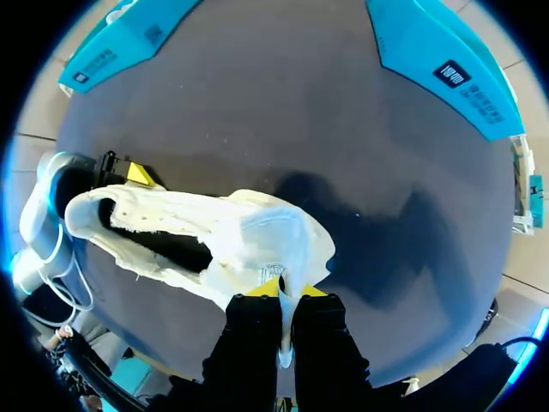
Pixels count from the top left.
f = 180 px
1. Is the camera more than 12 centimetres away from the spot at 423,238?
yes
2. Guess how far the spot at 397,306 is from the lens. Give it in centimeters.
In this image, the depth of the spot at 397,306 is roughly 21.3 centimetres.
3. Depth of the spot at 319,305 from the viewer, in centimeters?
Along the camera's viewing axis, the spot at 319,305 is 8.1 centimetres out.
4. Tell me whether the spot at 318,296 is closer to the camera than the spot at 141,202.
yes
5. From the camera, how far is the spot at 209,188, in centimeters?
Looking through the camera, the spot at 209,188 is about 19.5 centimetres away.
